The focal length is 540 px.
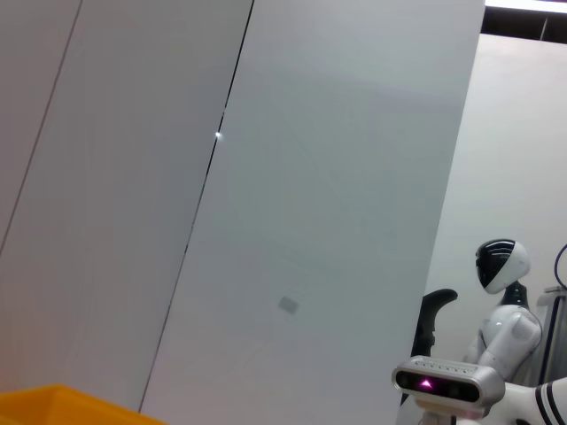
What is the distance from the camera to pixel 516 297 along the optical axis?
200.6 centimetres

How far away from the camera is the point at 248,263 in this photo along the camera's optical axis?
911 mm

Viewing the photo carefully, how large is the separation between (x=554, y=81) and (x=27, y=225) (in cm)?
276.8

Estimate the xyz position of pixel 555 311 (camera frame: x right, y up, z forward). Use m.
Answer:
(0.982, -0.341, 1.927)

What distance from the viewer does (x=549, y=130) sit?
2.641 metres

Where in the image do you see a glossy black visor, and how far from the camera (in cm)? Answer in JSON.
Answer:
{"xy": [494, 261], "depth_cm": 206.1}

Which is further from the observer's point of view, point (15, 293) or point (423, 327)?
point (423, 327)

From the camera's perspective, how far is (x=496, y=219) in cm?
253.0

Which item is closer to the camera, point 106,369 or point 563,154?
point 106,369

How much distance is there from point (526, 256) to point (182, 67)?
1663 millimetres

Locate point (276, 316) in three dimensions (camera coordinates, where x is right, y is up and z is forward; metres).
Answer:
(-0.002, -0.167, 0.887)

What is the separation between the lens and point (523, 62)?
274.7cm

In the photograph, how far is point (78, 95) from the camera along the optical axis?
59.7 centimetres

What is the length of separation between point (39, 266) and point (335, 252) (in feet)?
1.519

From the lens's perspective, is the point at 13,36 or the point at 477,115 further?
the point at 477,115

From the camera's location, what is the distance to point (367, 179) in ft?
2.970

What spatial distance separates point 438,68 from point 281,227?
0.379 metres

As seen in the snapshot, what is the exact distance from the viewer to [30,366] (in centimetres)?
61.4
